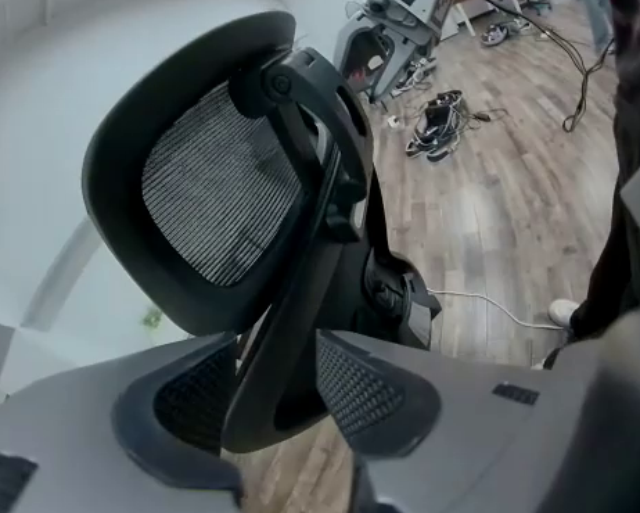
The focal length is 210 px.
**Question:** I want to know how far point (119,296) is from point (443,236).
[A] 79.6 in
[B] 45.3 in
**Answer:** A

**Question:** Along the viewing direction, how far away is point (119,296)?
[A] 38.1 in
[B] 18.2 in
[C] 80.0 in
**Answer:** A

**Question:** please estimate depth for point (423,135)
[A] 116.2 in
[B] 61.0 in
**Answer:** B

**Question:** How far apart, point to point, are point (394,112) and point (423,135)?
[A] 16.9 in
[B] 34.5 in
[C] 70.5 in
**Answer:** B

